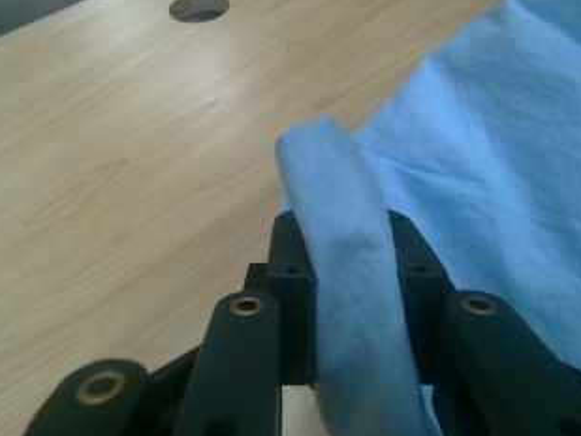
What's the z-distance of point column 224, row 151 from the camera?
9.3 in
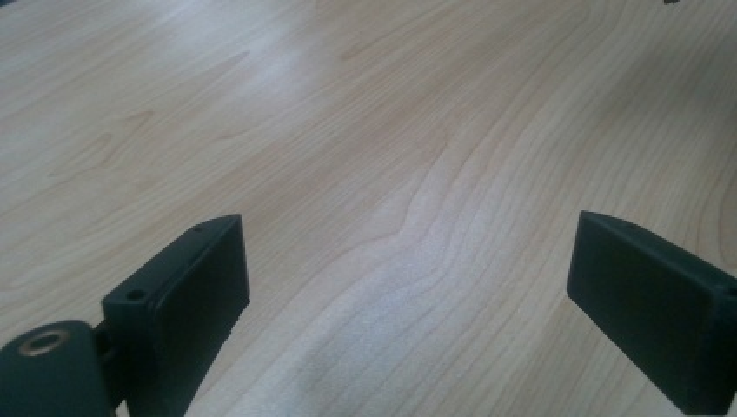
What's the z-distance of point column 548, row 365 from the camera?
5.6 in
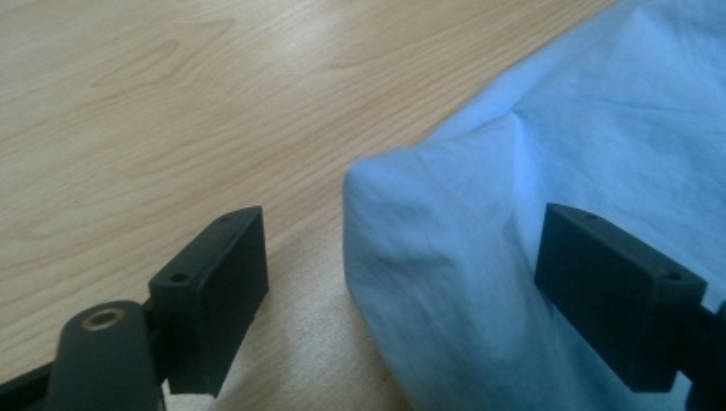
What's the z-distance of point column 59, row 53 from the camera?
5.8 in
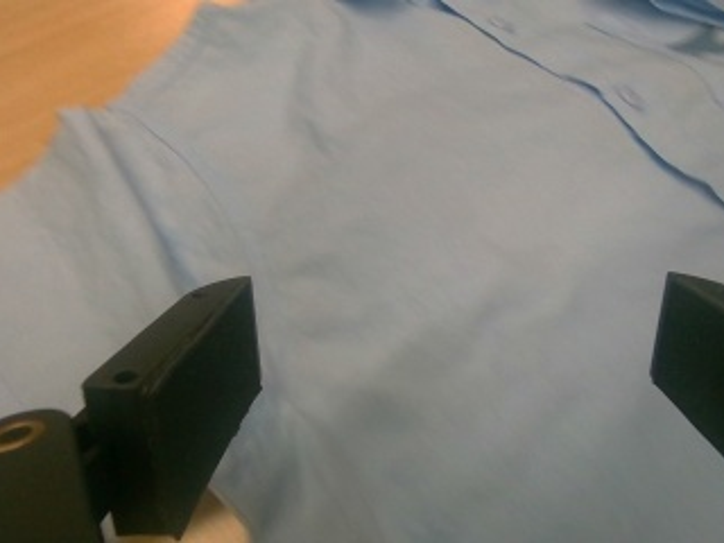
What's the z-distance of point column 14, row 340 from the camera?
6.3 in
